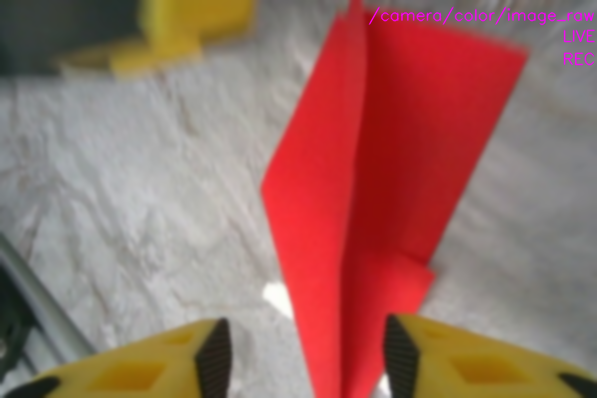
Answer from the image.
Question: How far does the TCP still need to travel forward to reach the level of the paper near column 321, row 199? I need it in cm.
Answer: ~10.2 centimetres.

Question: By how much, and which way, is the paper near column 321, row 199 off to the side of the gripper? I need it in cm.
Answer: Right 0.9 centimetres.

